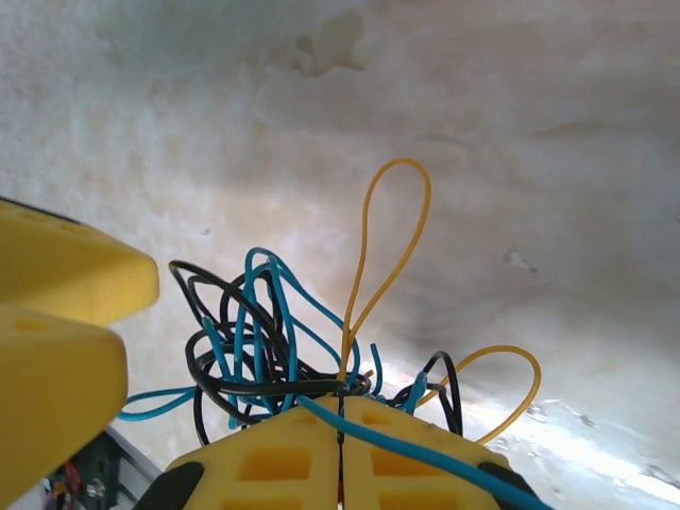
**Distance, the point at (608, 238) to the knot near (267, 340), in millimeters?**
112

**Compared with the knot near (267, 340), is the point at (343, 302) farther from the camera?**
yes

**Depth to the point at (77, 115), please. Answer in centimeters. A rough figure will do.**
35

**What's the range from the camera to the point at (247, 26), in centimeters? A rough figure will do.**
23

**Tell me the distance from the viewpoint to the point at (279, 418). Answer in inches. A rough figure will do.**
3

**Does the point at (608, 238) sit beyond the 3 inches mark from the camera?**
yes

